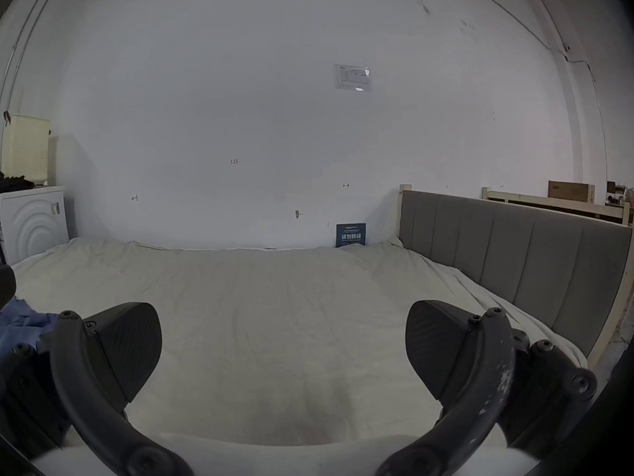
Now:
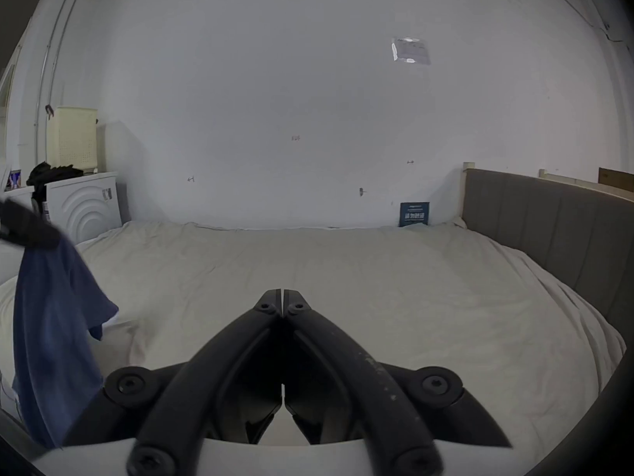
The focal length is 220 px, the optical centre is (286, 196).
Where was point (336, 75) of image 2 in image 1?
[277, 100]
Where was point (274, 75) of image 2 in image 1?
[218, 98]
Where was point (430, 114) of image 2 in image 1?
[368, 139]
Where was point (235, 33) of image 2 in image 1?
[186, 54]
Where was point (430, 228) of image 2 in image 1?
[365, 248]
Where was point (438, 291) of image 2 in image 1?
[362, 311]
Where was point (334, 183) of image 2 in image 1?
[270, 206]
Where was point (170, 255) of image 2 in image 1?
[111, 273]
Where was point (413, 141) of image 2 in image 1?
[350, 165]
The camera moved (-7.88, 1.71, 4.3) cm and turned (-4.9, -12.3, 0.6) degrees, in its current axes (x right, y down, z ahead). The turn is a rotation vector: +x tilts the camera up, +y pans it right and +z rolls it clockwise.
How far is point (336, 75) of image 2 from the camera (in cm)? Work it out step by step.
In image 1: (277, 100)
Lens distortion: too large to triangulate
Depth by eye ≈ 101.8 cm
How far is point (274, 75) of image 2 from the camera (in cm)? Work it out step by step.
In image 1: (218, 98)
Lens distortion: too large to triangulate
Depth by eye ≈ 106.8 cm
